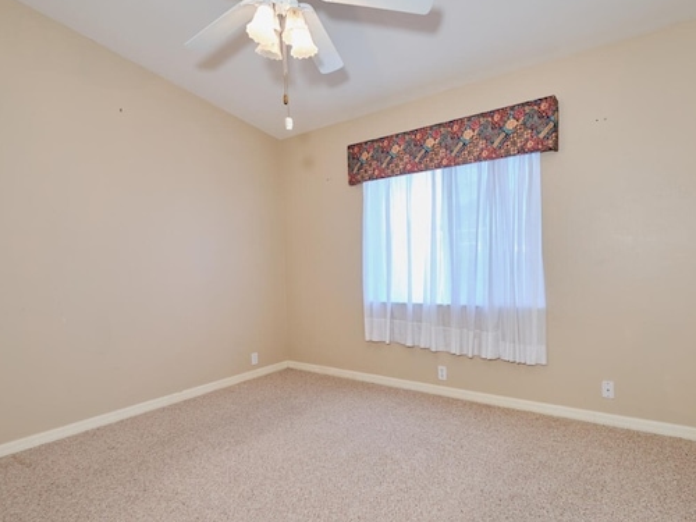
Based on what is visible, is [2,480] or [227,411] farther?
[227,411]

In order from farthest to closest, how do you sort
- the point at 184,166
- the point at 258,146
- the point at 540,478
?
the point at 258,146 > the point at 184,166 > the point at 540,478

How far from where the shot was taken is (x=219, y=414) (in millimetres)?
2964

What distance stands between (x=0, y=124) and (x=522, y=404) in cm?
390

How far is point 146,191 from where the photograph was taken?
3.19m

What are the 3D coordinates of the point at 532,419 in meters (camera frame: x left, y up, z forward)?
(-1.27, -1.09, 2.60)

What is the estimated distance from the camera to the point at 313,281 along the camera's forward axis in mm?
4039

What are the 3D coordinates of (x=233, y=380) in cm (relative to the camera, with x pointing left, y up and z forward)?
(108, -114, 371)

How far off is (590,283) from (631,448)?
3.28 feet

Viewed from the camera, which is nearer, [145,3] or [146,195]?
[145,3]

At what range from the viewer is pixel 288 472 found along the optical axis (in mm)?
2053

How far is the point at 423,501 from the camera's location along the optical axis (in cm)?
174

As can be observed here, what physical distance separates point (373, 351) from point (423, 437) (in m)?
1.25

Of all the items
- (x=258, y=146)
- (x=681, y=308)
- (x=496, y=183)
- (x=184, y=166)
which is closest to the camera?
(x=681, y=308)

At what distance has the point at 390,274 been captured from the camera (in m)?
3.38

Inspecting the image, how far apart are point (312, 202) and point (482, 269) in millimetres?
1892

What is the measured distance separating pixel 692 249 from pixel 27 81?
13.9ft

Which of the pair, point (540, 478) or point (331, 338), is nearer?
point (540, 478)

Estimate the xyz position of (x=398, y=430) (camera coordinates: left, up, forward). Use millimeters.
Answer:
(-340, -1127, 2533)

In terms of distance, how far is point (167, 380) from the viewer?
3.26 m

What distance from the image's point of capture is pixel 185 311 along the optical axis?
341 cm

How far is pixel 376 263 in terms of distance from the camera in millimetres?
3496

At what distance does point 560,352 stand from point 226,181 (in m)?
3.18
